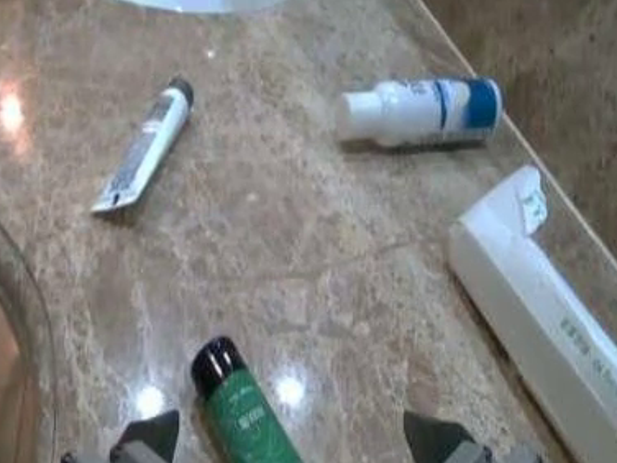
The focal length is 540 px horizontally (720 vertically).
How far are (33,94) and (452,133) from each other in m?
0.32

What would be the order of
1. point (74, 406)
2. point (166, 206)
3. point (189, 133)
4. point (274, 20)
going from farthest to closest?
point (274, 20)
point (189, 133)
point (166, 206)
point (74, 406)

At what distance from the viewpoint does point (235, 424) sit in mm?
221

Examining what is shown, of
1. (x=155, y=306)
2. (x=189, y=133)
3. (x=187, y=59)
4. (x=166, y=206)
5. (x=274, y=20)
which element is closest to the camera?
(x=155, y=306)

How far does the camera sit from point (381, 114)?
0.41m

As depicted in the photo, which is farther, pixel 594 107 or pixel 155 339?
pixel 594 107

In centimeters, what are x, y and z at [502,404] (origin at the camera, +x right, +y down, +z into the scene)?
(10.3, 7.0, 29.1)

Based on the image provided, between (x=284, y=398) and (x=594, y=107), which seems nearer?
(x=284, y=398)

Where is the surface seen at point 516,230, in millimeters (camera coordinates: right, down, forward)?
(116, 0, 311)

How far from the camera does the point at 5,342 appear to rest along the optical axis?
3.711 ft

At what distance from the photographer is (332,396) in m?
0.27

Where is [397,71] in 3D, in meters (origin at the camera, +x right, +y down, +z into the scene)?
(0.084, -0.114, 0.523)

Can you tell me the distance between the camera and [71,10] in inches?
18.17

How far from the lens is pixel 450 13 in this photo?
0.59 meters

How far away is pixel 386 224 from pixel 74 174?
0.21m

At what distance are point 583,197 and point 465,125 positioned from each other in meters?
0.10

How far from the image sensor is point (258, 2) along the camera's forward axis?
22.59 inches

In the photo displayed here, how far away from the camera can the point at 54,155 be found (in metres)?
0.33

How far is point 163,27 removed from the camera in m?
0.48

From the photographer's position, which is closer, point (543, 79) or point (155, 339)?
point (155, 339)

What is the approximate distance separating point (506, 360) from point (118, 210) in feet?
0.78

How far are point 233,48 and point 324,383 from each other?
0.29m

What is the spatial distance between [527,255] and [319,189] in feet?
0.46
